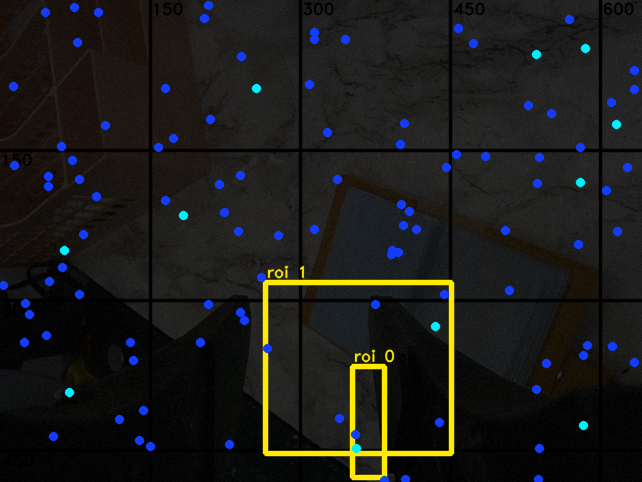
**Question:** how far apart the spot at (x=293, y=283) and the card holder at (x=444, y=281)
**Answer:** It comes to 11.9 cm.

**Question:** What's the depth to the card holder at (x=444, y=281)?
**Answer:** I'd estimate 24.6 cm.

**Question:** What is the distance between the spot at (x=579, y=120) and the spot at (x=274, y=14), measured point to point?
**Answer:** I'd say 22.7 cm.

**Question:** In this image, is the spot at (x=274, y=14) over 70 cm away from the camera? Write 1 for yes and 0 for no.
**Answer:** 0

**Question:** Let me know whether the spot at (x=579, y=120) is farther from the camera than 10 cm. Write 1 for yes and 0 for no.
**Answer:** 1

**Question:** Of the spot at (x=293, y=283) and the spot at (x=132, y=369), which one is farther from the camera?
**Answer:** I think the spot at (x=293, y=283).

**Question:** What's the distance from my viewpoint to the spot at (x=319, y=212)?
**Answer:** 31.5 cm.

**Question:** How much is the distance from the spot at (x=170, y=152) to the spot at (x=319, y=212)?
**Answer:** That's roughly 13.1 cm.

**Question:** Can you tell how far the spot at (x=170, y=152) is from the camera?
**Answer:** I'd estimate 36.1 cm.

